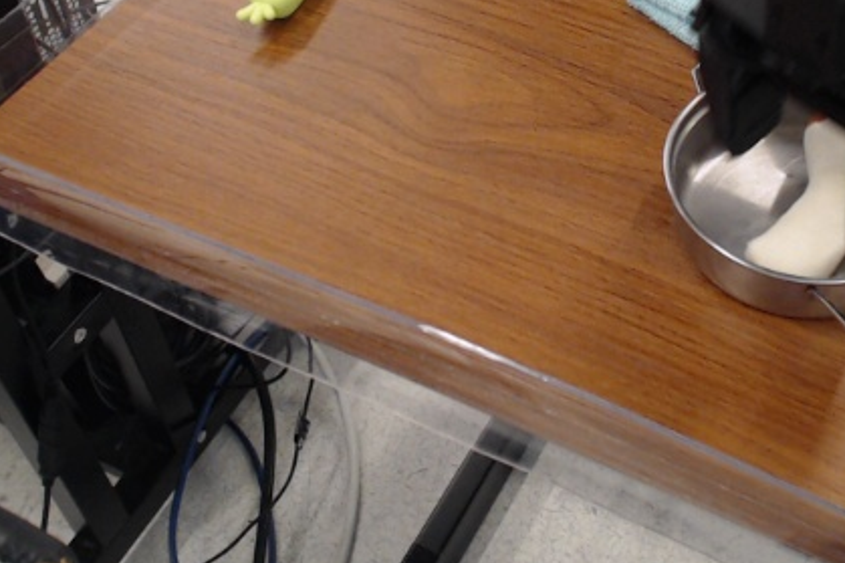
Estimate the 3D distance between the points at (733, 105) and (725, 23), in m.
0.029
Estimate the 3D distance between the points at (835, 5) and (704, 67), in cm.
7.2
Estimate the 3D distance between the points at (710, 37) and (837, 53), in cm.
5.5
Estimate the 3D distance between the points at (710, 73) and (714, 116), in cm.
2.2
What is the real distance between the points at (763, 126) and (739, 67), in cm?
4.4
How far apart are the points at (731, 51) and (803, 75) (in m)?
0.036
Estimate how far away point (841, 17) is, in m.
0.322
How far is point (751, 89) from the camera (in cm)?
39.5
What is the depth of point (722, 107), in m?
0.393
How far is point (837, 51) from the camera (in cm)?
33.3
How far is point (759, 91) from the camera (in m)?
0.400
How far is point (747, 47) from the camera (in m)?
0.378
